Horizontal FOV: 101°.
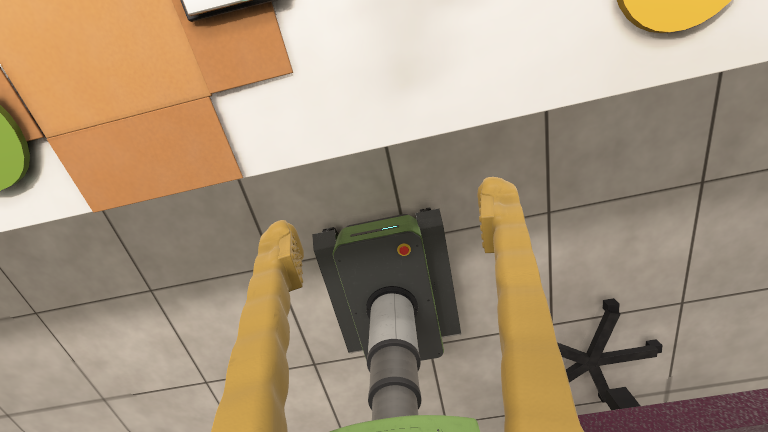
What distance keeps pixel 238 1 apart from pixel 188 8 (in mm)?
56

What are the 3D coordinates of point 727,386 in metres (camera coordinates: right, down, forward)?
(1.834, 0.911, 1.698)

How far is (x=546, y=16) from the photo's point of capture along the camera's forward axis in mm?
376

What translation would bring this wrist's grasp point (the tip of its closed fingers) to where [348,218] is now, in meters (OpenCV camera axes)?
(-0.150, 0.008, 1.155)

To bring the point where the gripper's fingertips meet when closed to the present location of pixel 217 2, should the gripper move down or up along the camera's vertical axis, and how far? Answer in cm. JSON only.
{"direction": "up", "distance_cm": 23.9}

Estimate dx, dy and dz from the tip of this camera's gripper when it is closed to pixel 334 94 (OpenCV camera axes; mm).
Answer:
(-65, -158, 235)

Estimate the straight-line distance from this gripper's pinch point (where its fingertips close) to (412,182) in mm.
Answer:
1108

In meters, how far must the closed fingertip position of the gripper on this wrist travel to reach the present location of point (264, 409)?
0.115

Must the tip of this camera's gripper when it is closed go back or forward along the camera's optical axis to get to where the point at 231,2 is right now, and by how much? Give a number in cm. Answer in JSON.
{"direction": "forward", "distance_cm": 18.0}

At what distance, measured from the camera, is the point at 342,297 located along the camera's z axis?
51.10 inches

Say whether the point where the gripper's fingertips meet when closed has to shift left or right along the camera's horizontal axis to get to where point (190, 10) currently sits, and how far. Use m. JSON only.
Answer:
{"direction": "left", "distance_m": 0.218}

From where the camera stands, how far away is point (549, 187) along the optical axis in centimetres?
127.5

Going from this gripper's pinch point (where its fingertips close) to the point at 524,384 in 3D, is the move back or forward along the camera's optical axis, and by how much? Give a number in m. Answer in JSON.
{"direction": "back", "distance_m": 0.112}

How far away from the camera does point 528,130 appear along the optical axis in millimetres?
1190

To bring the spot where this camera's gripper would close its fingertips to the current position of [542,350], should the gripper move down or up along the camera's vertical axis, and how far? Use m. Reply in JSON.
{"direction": "down", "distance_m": 0.027}

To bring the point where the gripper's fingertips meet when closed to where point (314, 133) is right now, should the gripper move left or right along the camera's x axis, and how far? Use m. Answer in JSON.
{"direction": "left", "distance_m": 0.095}

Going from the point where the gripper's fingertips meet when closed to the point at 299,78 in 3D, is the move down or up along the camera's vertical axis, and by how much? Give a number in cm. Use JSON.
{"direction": "up", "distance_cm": 17.6}

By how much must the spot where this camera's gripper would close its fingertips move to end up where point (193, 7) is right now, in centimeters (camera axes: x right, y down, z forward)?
(-21.4, -23.4, 18.0)
